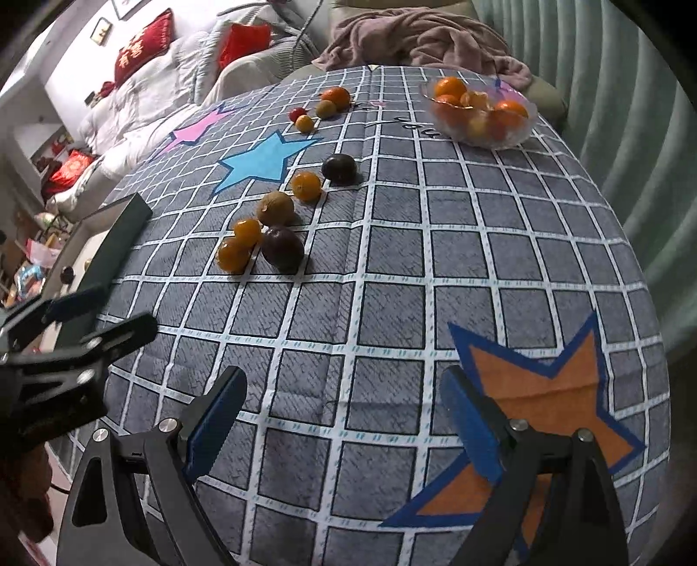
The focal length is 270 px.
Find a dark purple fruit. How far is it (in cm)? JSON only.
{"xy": [282, 246], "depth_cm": 15.2}
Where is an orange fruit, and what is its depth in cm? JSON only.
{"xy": [337, 95], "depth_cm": 27.0}
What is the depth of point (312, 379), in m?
0.127
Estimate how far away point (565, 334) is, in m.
0.111
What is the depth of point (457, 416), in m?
0.090
